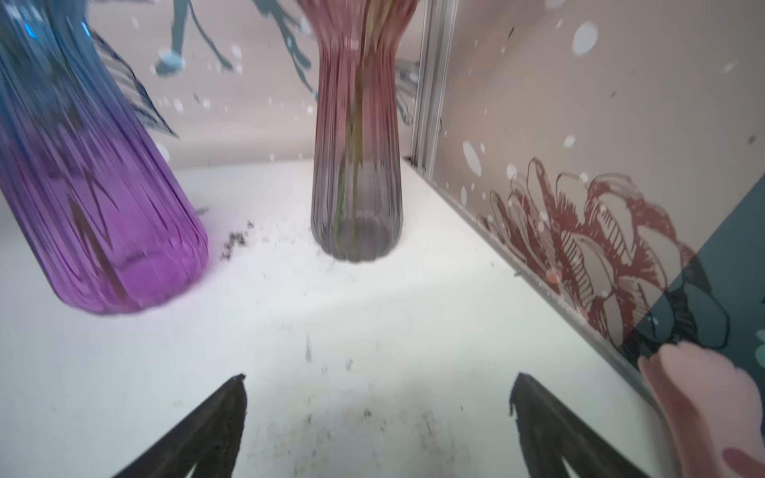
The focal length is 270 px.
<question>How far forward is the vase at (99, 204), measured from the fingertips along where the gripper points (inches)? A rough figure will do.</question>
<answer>about 4 in</answer>
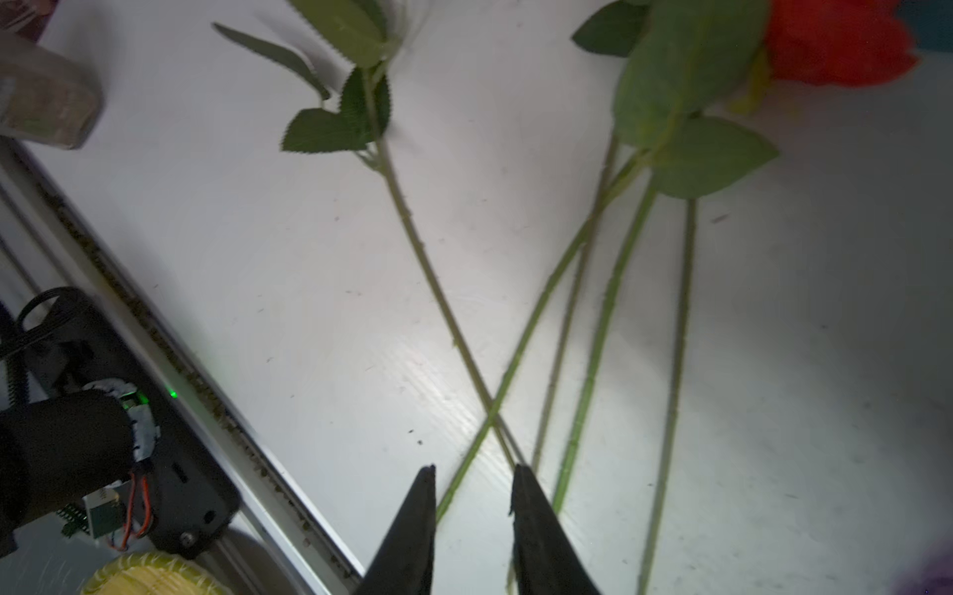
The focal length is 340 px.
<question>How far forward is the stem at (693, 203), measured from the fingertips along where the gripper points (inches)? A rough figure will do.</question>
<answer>about 4 in</answer>
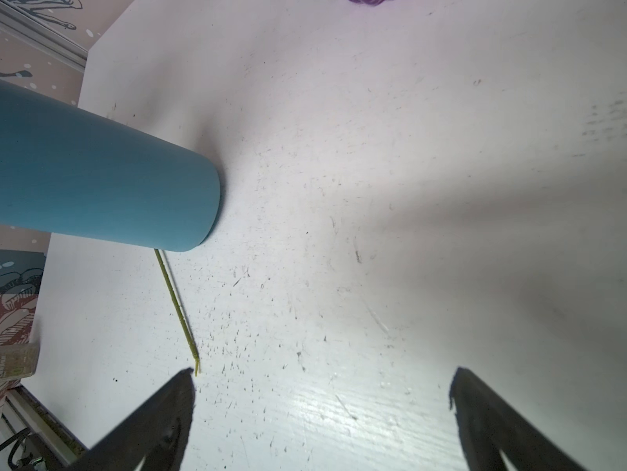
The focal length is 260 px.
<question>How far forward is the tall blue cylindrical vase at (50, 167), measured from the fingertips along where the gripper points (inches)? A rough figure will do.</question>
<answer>about 4 in</answer>
